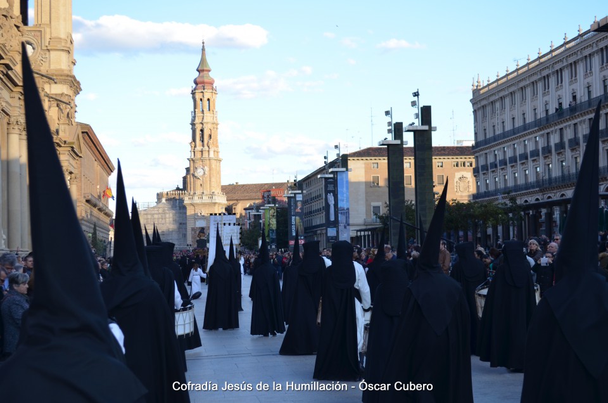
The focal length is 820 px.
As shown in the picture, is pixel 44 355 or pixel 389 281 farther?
pixel 389 281

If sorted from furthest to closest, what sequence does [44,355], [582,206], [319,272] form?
1. [319,272]
2. [582,206]
3. [44,355]

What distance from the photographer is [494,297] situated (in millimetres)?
11555

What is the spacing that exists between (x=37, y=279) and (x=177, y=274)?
481 inches

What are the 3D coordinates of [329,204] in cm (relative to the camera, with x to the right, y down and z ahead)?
(130, 15, 4297)

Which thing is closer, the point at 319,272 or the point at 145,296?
the point at 145,296

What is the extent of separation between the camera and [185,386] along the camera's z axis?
20.8ft

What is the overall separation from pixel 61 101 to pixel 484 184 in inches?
1624

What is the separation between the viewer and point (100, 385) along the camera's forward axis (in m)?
3.28

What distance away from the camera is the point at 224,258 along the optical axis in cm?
1986

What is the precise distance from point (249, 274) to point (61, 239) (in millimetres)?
62383

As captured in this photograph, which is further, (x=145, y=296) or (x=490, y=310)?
(x=490, y=310)

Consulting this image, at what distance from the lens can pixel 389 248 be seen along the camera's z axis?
1889cm

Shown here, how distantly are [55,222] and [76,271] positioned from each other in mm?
215

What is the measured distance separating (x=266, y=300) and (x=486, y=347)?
6562 mm

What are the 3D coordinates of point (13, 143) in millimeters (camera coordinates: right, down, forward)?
(-11342, -2263, 32219)

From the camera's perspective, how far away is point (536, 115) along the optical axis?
65.8 meters

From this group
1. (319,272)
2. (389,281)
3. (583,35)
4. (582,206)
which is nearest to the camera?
(582,206)

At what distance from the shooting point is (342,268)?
427 inches

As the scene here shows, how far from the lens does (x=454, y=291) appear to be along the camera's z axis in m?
6.99

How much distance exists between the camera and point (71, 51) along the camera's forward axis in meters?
59.6

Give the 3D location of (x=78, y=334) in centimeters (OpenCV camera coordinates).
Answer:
(-91, 53, 331)

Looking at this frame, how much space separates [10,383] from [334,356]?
7977 mm
